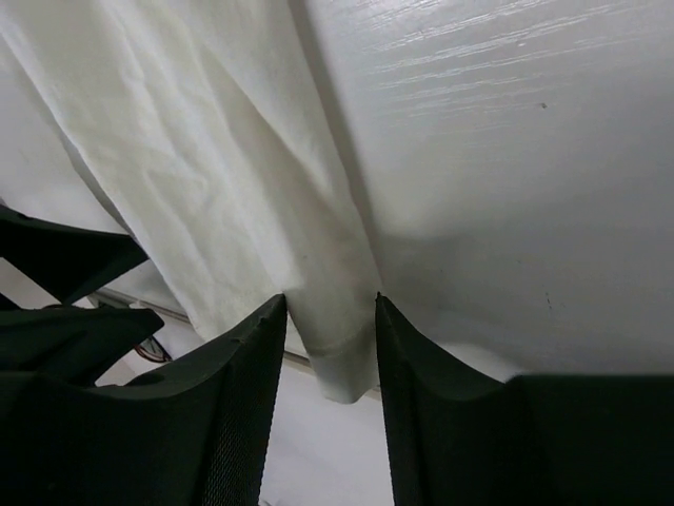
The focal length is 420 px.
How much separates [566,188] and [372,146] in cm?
5.1

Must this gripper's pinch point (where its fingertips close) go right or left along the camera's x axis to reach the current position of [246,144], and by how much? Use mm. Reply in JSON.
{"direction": "left", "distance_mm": 24}

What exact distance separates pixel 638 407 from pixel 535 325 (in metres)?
0.09

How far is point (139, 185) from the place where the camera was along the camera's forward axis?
16.7 centimetres

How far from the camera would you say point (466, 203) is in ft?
0.36

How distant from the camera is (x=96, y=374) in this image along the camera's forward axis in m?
0.21

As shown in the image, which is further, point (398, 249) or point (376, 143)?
point (398, 249)

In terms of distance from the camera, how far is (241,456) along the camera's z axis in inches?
3.43

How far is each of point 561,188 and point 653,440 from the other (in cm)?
7.1

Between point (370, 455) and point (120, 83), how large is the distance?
0.776 feet

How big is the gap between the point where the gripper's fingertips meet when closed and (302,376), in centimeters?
11.3

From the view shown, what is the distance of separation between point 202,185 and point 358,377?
9.6cm

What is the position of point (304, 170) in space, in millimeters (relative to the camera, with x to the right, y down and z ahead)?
(-13, -24, 125)

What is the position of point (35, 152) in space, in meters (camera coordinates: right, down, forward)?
(-0.257, -0.081, 0.338)

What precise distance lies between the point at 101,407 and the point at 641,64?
0.09 m

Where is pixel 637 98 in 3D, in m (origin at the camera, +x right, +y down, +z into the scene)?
(0.052, -0.027, 0.073)

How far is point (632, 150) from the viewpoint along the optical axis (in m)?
0.08

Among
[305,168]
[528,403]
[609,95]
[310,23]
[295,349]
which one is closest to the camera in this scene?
[528,403]

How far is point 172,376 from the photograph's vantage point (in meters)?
0.07

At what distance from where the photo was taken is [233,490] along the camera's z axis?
0.08 m

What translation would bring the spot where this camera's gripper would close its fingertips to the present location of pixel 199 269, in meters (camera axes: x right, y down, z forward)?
(-0.060, -0.010, 0.037)

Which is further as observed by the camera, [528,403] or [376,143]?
[376,143]

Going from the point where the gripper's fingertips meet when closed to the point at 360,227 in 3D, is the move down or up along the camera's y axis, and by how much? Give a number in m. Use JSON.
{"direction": "up", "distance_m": 0.027}

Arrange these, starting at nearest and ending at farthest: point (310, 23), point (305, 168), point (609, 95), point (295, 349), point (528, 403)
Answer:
point (528, 403) → point (609, 95) → point (310, 23) → point (305, 168) → point (295, 349)

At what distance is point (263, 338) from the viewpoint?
0.11 m

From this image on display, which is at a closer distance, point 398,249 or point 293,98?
point 293,98

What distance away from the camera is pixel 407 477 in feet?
0.24
